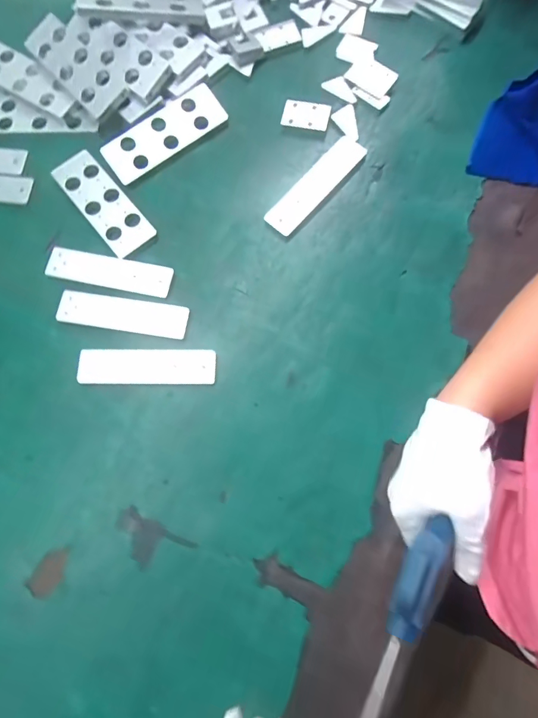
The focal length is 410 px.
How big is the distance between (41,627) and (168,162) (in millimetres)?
551

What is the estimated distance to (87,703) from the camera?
1.293ft

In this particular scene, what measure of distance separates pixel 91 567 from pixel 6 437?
0.563 feet

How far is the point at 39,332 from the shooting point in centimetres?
48.5

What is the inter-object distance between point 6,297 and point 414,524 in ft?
1.669

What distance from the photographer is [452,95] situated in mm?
535

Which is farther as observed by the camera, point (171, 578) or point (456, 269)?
point (456, 269)

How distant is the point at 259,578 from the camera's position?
41.6 centimetres

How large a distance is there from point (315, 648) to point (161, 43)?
0.743 m

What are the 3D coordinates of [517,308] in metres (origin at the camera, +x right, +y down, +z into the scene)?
(0.211, -0.043, 0.348)

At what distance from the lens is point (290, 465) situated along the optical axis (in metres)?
0.441

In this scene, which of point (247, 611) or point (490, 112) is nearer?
point (247, 611)

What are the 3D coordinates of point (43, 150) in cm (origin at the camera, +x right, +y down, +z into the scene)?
(-30.0, -27.6, 54.3)

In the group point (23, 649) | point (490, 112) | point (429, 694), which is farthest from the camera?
point (429, 694)

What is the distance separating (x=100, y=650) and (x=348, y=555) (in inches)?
10.35

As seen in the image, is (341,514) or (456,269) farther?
(456,269)

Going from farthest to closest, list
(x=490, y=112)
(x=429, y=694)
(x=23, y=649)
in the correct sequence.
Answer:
(x=429, y=694), (x=490, y=112), (x=23, y=649)

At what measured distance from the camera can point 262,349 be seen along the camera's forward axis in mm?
473

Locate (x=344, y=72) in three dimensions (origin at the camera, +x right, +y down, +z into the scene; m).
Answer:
(0.101, -0.384, 0.548)

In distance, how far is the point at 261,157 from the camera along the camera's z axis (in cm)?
53.9

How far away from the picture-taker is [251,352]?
47.3 cm

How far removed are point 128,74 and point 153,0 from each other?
0.115 meters

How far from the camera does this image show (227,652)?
398 millimetres
